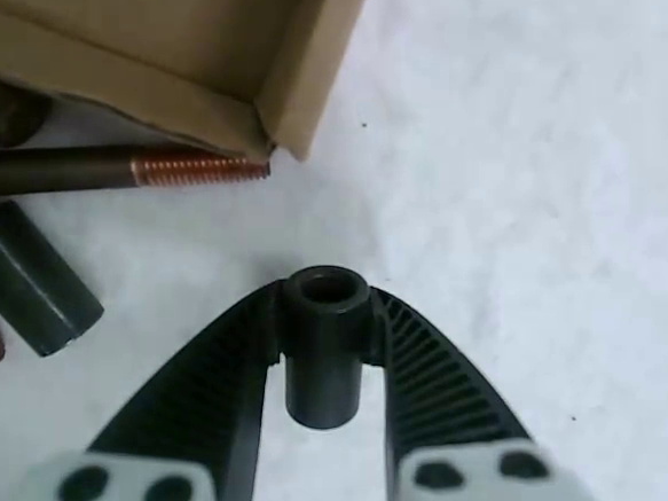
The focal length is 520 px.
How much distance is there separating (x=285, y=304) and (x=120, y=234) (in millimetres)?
50

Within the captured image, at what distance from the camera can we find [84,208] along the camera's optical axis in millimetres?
133

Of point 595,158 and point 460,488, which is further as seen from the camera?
point 595,158

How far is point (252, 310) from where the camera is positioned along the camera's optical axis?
4.70 inches

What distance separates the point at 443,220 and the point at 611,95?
0.052 m

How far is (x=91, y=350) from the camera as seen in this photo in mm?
146

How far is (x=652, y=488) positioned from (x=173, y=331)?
160 millimetres

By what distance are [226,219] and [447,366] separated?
0.067 meters

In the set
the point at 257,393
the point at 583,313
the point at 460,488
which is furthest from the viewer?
the point at 583,313

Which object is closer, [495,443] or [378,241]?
[495,443]

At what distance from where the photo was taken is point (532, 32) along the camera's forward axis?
4.80 inches

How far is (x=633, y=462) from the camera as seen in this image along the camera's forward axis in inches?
6.44

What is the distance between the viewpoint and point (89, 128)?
0.126 metres

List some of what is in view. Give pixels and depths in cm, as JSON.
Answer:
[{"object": "upright black sleeve", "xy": [327, 359], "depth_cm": 11.9}]

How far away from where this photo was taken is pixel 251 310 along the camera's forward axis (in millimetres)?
119

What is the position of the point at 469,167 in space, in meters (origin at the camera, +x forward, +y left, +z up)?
(0.133, -0.035, 0.021)

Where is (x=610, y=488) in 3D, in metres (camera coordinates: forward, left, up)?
(0.167, -0.089, -0.077)

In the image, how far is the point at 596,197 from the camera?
13.7 centimetres
